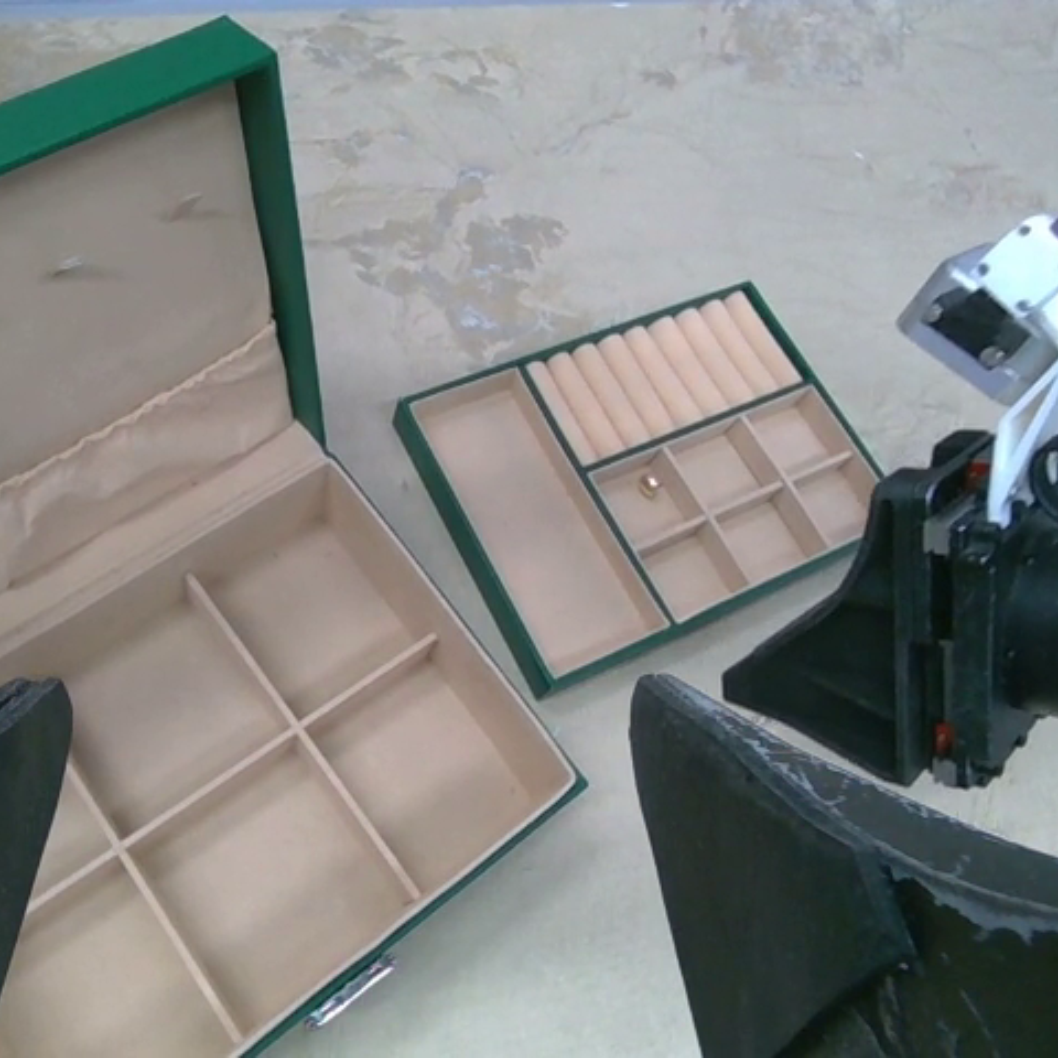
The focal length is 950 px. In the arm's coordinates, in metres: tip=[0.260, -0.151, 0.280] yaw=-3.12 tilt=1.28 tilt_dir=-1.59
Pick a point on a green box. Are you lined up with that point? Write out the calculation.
Green box: at (344, 688)
Where the gripper would land, going straight down: (291, 878)
Offset right in the image: about 0.020 m
Offset up in the image: about 0.079 m
Image right, in the arm's axes = (cos(yaw), sin(yaw)) = (cos(-3.12), sin(-3.12)) = (-1.000, -0.022)
Image up, in the arm's axes = (-sin(yaw), cos(yaw)) = (0.022, -1.000)
Move = offset right * image right + offset up * image up = 0.020 * (-1.000, -0.022) + 0.079 * (0.022, -1.000) = (-0.018, -0.079) m
Target = tip + move = (0.260, -0.151) + (-0.018, -0.079) = (0.242, -0.230) m
Distance to move = sqrt((-0.018)^2 + (-0.079)^2) = 0.081 m
Lined up (within 0.02 m)? 0.081 >= 0.02, so no
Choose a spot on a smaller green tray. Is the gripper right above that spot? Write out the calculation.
Smaller green tray: at (805, 494)
Where the gripper would land, going straight down: (291, 878)
Offset right in the image: about 0.254 m
Offset up in the image: about 0.190 m
Image right, in the arm's axes = (cos(yaw), sin(yaw)) = (cos(-3.12), sin(-3.12)) = (-1.000, -0.022)
Image up, in the arm's axes = (-sin(yaw), cos(yaw)) = (0.022, -1.000)
Move = offset right * image right + offset up * image up = 0.254 * (-1.000, -0.022) + 0.190 * (0.022, -1.000) = (-0.250, -0.196) m
Target = tip + move = (0.260, -0.151) + (-0.250, -0.196) = (0.010, -0.347) m
Distance to move = sqrt((-0.250)^2 + (-0.196)^2) = 0.318 m
Lined up (within 0.02 m)? 0.318 >= 0.02, so no
